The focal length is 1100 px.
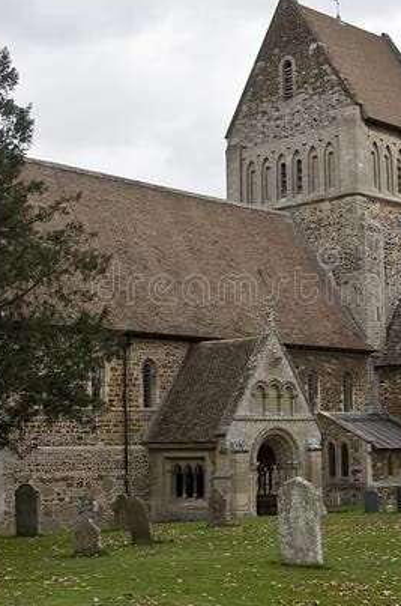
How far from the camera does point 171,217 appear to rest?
3514cm

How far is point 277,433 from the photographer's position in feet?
98.6

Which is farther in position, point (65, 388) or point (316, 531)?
point (65, 388)

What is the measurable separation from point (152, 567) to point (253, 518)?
10985mm

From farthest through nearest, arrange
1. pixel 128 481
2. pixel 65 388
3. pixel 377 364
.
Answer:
pixel 377 364, pixel 128 481, pixel 65 388

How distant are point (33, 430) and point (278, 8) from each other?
70.3 ft

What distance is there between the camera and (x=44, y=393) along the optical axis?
21200 millimetres

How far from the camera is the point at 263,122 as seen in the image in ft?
138

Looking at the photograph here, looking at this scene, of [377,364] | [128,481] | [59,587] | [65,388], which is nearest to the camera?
[59,587]

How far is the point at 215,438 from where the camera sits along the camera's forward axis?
28.8m

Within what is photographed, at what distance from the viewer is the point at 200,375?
3074 centimetres

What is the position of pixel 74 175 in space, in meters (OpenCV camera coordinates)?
(-3.78, -3.84, 33.23)

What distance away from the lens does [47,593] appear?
14716 millimetres

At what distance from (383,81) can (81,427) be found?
66.8 ft

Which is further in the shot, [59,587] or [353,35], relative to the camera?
[353,35]

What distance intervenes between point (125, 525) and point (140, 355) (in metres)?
6.79

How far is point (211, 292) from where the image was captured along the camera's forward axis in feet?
110

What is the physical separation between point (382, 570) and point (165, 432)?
1452cm

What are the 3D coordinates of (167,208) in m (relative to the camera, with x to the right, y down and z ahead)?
(-1.05, -3.05, 35.45)

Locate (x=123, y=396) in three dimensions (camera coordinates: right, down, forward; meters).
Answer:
(-2.05, 2.50, 29.86)

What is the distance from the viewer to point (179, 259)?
33405 millimetres

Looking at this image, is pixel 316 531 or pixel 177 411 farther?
pixel 177 411

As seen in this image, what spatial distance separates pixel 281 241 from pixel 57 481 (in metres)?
14.0
